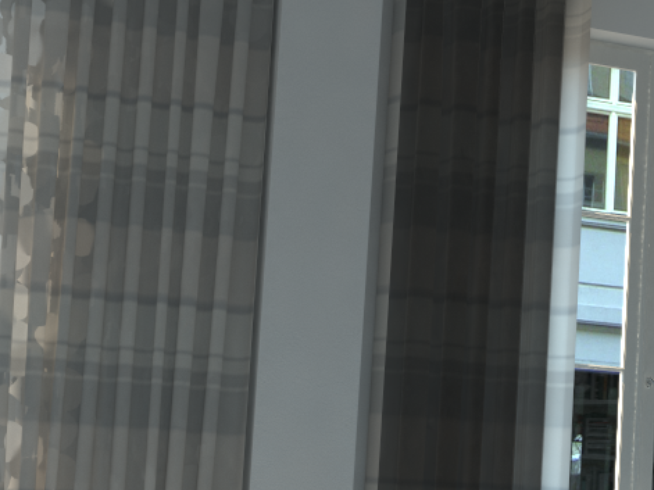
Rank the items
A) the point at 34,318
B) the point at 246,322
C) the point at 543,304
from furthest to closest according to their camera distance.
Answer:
the point at 543,304 → the point at 246,322 → the point at 34,318

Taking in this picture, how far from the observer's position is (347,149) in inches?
173

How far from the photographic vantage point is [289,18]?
440 centimetres

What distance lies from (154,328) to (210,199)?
0.51 metres

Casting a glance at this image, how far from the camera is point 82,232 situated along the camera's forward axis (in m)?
4.15

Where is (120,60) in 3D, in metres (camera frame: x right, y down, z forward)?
(-0.70, -0.62, 4.21)

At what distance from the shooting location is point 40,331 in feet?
13.1

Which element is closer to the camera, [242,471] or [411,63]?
[242,471]

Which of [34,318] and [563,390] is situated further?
[563,390]

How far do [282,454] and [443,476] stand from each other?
1.97ft

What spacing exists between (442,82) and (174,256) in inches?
46.3

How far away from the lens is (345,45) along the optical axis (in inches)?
175

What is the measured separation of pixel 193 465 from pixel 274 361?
45 centimetres

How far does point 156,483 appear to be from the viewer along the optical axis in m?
4.08

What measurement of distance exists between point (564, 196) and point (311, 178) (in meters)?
1.05

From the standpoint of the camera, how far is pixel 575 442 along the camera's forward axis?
4.80m

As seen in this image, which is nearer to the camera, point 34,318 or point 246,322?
point 34,318

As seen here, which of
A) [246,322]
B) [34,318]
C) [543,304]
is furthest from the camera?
[543,304]

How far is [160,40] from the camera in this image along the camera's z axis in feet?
14.2

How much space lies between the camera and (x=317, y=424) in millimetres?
4232

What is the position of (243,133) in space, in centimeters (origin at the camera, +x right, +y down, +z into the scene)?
(-30, -39, 438)

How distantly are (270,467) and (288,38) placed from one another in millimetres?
1497

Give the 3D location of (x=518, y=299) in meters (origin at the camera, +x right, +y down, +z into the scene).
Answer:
(0.70, 0.20, 4.53)
